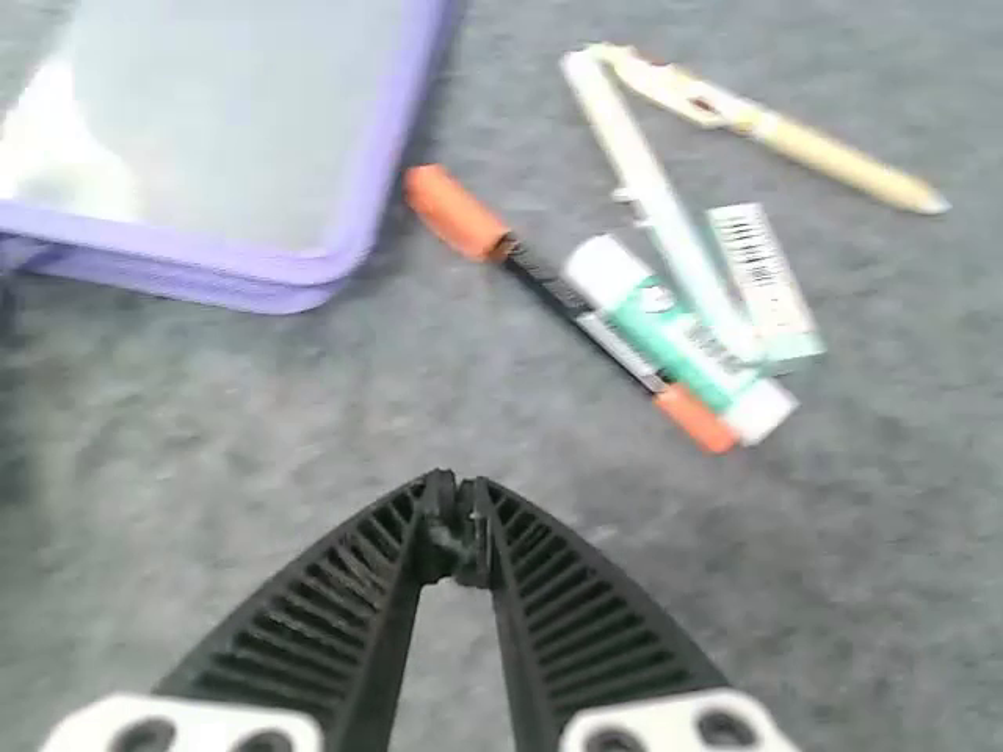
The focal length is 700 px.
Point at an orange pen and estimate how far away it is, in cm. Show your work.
Position in the image: (458, 213)
Opposite edges: (407, 172), (718, 451)
Apparent size = √((718 − 407)² + (451 − 172)²) = 418 px
True size ≈ 14.1 cm
Depth = focal length × true size ÷ apparent size = 700 × 14.1 ÷ 418 = 23.6 cm
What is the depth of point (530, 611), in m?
0.098
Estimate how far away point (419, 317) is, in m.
0.238
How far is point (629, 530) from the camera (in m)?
0.211
